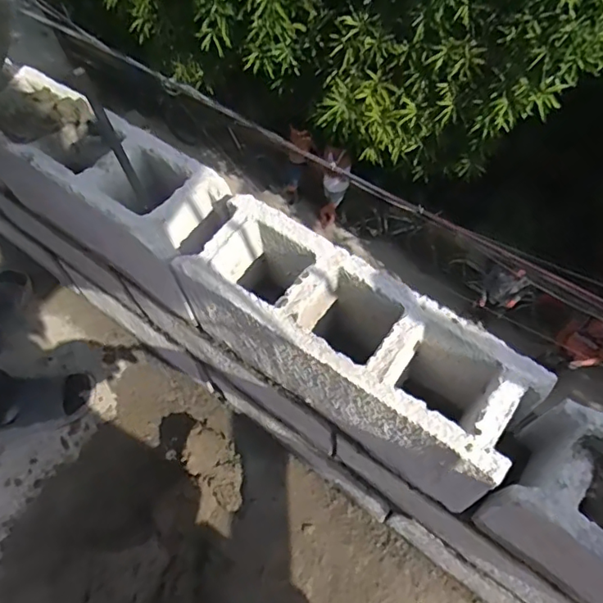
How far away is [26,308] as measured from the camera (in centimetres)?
124.2

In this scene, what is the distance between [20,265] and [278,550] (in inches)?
34.38

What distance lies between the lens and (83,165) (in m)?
0.646

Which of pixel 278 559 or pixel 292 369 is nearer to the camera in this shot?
pixel 292 369

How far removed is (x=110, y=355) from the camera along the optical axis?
119.3 cm

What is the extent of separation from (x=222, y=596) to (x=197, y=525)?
0.130m

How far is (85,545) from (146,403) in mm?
285

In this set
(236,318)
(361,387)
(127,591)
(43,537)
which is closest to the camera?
(361,387)

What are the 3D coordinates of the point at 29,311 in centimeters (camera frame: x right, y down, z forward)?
(-62.1, 2.3, 124.1)

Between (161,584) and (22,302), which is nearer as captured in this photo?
(161,584)

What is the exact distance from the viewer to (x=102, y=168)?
2.115ft

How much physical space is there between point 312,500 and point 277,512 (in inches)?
2.75

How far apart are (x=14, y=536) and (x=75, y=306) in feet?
1.611

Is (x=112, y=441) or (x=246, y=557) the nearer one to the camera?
(x=246, y=557)

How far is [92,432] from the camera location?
1120mm

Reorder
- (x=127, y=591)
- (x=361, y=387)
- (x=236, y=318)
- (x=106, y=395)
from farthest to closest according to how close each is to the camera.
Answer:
(x=106, y=395) → (x=127, y=591) → (x=236, y=318) → (x=361, y=387)

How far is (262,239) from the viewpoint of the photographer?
0.619 metres

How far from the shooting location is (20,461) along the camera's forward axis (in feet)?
3.614

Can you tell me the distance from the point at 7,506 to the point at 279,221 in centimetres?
87.0

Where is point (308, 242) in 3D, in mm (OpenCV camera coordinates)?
(8, -64, 585)

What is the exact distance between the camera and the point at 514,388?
503 millimetres

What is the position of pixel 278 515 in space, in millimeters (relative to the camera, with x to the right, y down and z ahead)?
(-43, 405, 1025)

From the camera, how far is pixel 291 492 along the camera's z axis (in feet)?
3.410
